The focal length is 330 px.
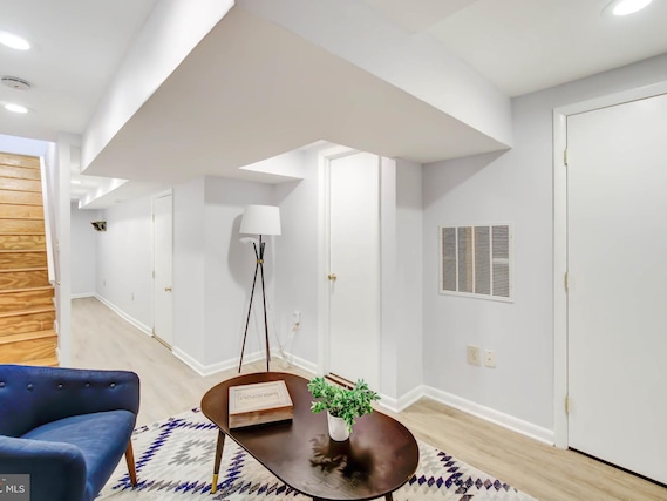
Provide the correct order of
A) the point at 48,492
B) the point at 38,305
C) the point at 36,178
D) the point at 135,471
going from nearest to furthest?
the point at 48,492 < the point at 135,471 < the point at 38,305 < the point at 36,178

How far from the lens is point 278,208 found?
336 centimetres

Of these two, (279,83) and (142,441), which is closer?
(279,83)

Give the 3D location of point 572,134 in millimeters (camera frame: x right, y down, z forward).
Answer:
(1433, -698, 2036)

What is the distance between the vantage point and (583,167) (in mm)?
2002

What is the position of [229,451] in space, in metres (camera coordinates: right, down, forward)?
(-0.65, 1.24, 2.03)

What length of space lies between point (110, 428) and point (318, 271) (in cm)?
201

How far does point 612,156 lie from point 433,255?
123 centimetres

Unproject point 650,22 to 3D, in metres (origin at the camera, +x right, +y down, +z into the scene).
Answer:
(1.39, -1.00, 1.51)

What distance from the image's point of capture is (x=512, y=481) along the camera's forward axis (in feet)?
5.93

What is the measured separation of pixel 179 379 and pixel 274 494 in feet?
5.96

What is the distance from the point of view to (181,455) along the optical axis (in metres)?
1.98

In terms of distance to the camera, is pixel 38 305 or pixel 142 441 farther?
pixel 38 305

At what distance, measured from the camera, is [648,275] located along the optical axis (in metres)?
1.81

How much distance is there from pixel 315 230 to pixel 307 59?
212 centimetres

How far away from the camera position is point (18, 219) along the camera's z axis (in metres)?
3.85

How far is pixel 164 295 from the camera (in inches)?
164

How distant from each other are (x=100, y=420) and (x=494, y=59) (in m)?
2.69

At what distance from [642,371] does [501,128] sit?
1574 mm

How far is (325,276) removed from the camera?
316 centimetres

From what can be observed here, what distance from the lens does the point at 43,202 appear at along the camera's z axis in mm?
4157

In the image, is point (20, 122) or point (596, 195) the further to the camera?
point (20, 122)

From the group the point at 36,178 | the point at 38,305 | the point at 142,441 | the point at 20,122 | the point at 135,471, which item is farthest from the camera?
the point at 36,178
